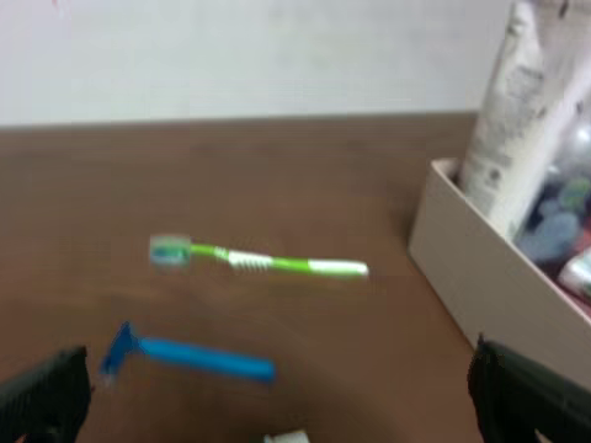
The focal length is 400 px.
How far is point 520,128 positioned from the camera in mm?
249

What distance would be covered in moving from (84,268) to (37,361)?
3.54 inches

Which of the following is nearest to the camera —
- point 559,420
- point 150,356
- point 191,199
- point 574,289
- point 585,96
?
point 559,420

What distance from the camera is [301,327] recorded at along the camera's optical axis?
0.982 ft

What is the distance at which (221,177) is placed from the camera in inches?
18.03

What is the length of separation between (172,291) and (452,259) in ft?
0.716

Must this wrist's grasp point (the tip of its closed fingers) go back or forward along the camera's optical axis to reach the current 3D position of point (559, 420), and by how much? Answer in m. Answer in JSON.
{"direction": "back", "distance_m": 0.032}

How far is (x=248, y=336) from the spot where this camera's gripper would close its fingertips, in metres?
0.203

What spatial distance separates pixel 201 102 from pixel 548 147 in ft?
1.467

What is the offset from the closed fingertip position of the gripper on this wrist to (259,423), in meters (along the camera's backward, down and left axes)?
(-0.145, 0.089, 0.015)

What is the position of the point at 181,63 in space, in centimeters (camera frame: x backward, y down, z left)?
(-52.8, -21.3, 15.4)

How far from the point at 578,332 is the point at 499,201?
9.8 cm

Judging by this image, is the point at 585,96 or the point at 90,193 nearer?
the point at 585,96

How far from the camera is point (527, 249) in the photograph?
33.3 cm

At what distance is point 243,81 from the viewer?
0.558 metres

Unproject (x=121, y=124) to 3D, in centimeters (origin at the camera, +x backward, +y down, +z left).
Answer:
(-55.6, -13.8, 25.0)

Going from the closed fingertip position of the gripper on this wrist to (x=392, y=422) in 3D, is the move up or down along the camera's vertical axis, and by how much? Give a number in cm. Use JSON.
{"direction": "down", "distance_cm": 8.9}

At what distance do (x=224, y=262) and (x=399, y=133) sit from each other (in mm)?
341

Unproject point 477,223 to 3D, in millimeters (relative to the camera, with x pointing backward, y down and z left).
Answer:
(-267, 1, -118)

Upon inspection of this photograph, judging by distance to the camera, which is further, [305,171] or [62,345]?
[305,171]

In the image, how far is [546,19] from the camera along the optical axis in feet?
0.765

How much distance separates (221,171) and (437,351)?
0.986 ft

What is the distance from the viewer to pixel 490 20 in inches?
22.08

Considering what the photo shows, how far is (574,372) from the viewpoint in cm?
20.7

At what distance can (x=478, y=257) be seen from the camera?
0.272m

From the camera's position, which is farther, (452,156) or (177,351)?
(452,156)

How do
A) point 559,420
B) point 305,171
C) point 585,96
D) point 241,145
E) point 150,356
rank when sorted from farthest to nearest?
point 241,145, point 305,171, point 150,356, point 585,96, point 559,420
